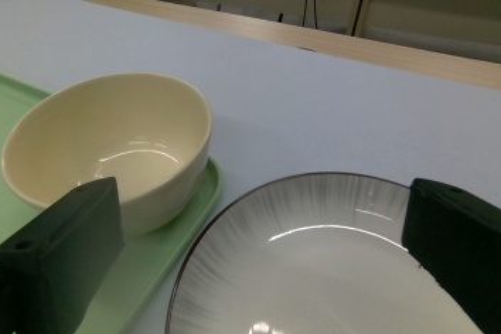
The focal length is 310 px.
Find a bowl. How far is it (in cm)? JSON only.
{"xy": [122, 126], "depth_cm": 23.7}
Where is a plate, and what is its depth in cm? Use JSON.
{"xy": [300, 271], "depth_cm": 18.2}
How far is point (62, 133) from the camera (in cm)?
21.5
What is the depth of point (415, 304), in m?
0.168
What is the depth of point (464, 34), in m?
1.152
